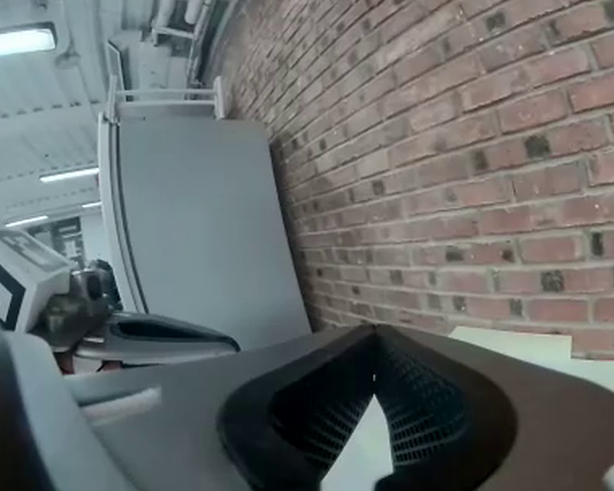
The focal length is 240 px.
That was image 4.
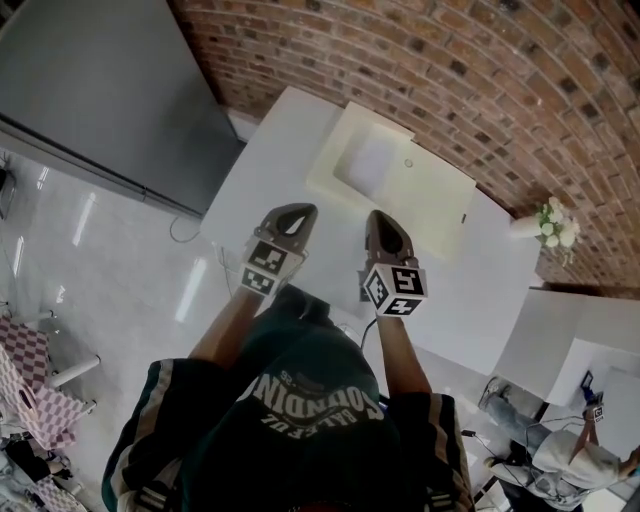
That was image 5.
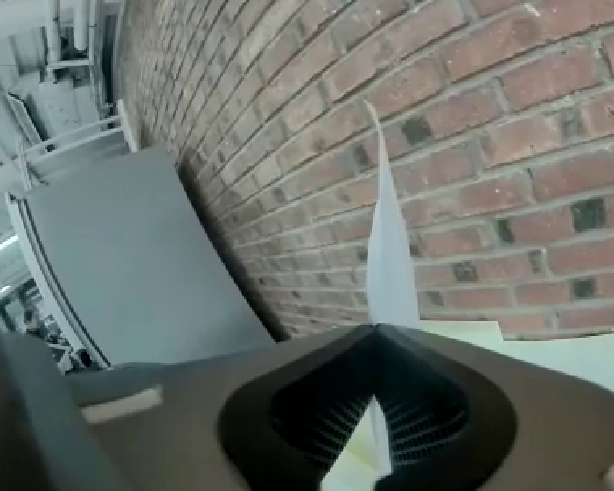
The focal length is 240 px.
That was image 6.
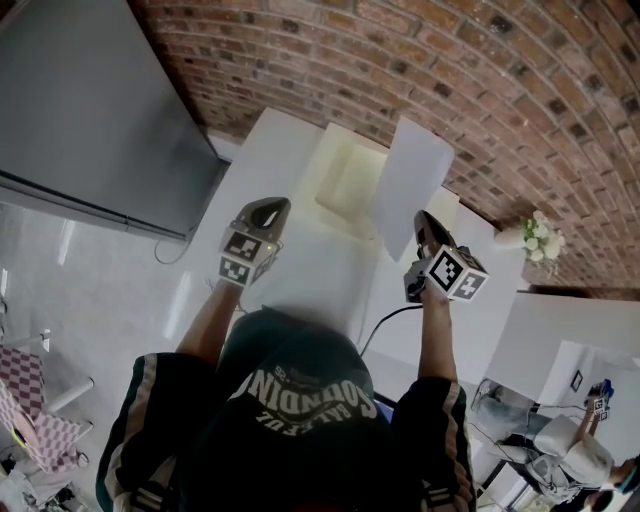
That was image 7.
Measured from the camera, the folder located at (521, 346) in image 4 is 34.7 cm away.
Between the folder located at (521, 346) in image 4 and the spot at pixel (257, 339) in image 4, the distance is 76.6 cm.
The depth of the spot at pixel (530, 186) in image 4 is 27.9 cm.
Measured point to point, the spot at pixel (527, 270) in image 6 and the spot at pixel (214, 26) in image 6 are 82.4 cm apart.
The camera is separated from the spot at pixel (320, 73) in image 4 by 64.7 cm.
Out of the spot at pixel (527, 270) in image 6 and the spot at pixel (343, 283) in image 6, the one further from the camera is the spot at pixel (343, 283) in image 6.
